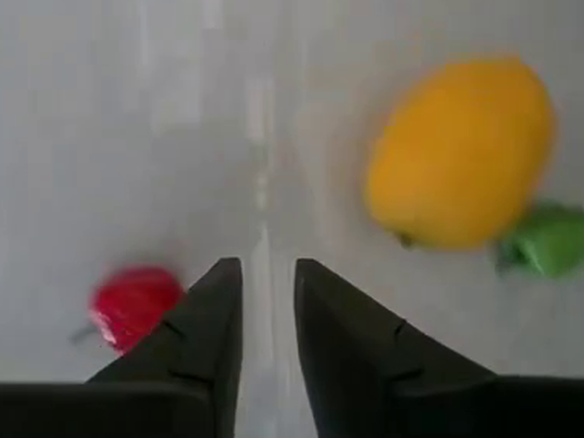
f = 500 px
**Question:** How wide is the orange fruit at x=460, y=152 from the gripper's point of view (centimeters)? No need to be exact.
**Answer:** Approximately 6 cm.

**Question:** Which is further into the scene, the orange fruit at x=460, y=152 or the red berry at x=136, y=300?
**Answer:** The red berry is further.

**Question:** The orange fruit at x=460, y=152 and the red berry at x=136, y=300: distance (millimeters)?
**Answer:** Approximately 126 mm.

